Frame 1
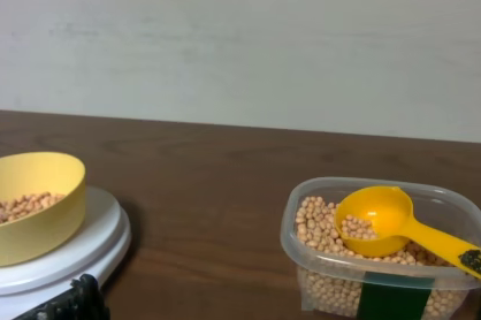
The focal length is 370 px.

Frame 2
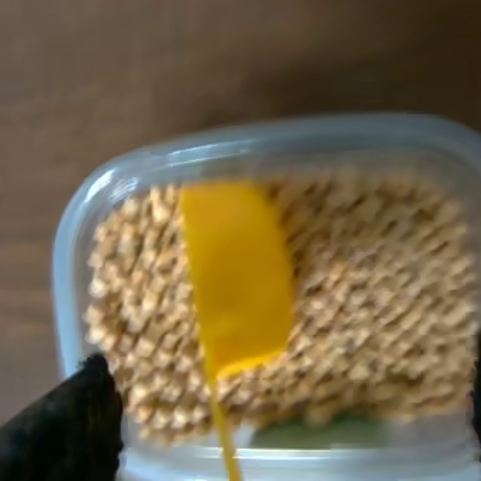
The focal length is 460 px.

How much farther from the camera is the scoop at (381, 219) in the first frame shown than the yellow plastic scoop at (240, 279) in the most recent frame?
0.172 meters

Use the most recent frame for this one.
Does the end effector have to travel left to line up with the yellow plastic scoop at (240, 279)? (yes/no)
Yes

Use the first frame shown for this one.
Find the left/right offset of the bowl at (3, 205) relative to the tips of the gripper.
0.250 meters to the left

